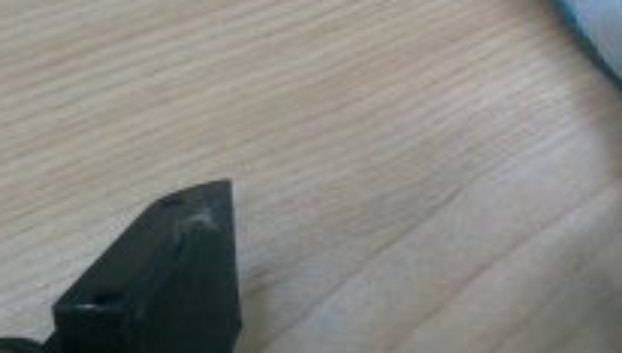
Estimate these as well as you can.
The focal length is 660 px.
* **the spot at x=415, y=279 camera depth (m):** 0.106
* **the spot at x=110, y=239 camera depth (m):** 0.116
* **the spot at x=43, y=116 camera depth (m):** 0.131
